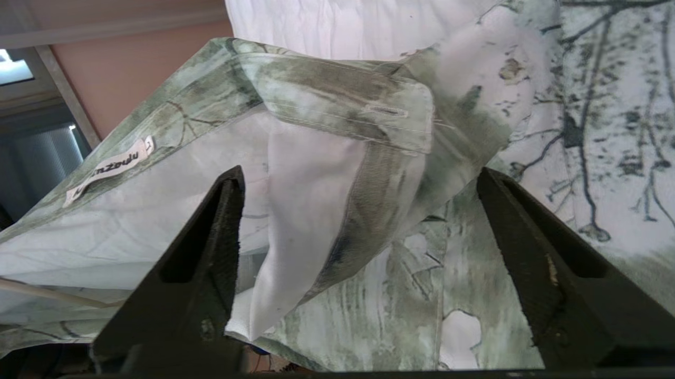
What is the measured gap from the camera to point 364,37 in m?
0.302

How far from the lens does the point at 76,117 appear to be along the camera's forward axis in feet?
4.202

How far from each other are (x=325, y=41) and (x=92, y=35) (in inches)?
49.51

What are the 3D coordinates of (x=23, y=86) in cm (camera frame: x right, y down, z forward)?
(-112.2, -37.7, 120.0)

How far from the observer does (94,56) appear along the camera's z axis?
1232 mm

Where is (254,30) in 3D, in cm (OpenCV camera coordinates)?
(-14.8, -28.5, 59.6)

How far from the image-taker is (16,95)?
120.5cm

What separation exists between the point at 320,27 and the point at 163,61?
1215mm

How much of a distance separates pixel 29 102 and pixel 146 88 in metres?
0.390

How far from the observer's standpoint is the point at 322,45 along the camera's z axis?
1.270 ft

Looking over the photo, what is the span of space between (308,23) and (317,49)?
0.032m

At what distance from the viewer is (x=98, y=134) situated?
1.352m

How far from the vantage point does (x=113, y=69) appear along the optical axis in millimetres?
1275

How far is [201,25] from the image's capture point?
4.362 feet

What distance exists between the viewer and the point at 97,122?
133.4 centimetres

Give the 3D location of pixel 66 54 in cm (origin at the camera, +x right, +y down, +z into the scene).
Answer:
(-97.0, -49.1, 119.8)
